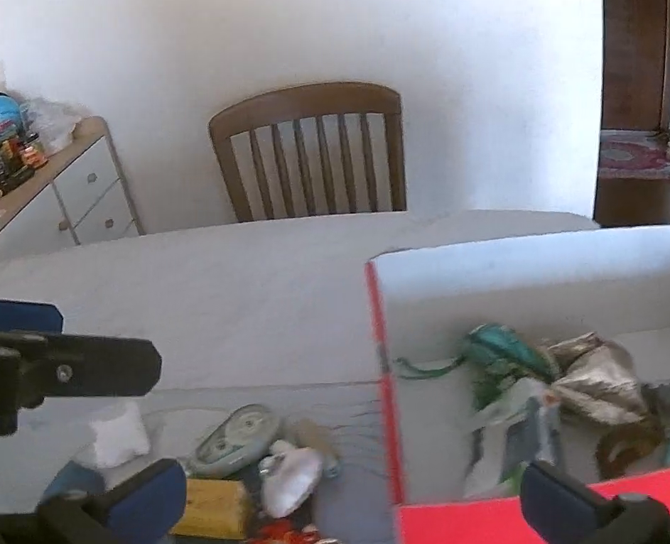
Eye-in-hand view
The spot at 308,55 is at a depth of 119.1 centimeters.
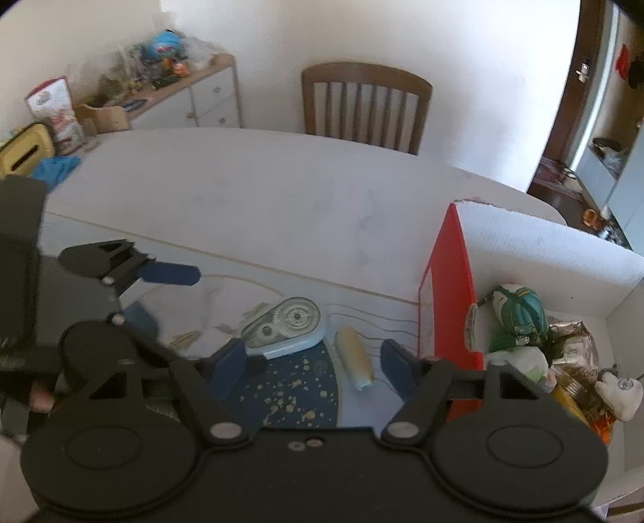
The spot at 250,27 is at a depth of 83.0 centimeters.
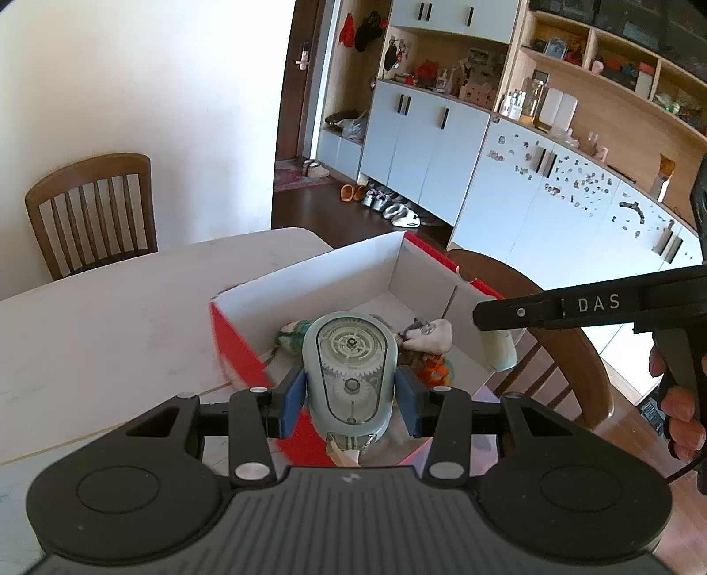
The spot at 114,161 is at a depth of 76.4 centimeters.
